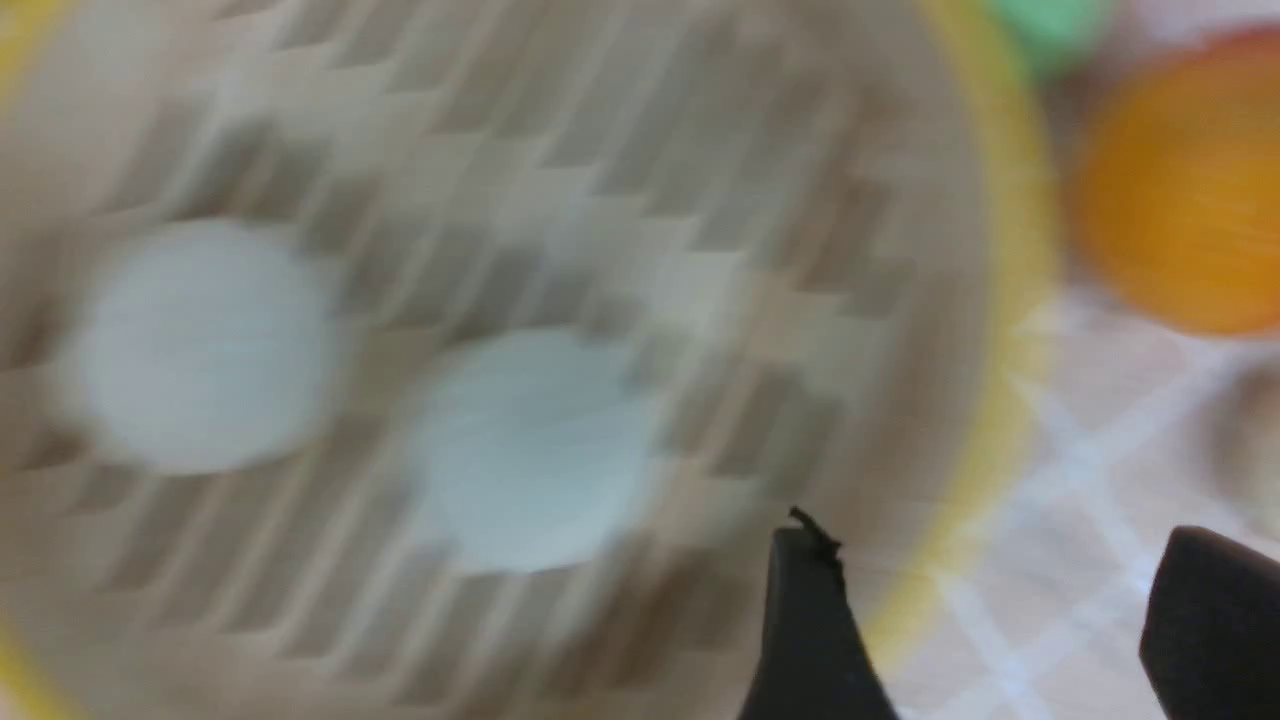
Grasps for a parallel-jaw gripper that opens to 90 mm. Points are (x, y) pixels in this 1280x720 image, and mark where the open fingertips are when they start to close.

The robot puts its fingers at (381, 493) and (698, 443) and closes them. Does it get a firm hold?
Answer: Yes

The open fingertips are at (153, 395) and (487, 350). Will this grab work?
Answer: No

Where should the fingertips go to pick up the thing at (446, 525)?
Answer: [[384, 373], [678, 506]]

